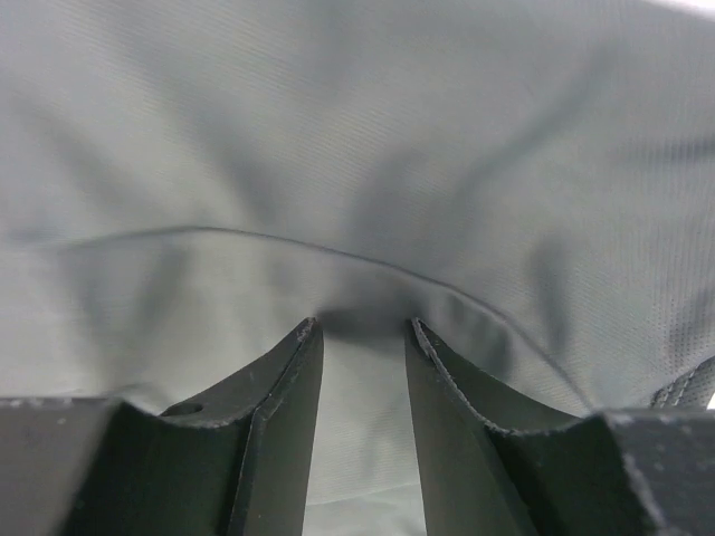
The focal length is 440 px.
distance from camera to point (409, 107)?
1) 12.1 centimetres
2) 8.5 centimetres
1
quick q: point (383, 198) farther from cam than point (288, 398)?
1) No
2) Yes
2
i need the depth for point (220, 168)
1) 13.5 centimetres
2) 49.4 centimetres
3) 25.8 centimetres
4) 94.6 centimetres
1
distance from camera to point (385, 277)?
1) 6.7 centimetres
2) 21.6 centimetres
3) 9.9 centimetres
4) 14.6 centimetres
4
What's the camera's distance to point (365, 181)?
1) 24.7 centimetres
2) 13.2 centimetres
2
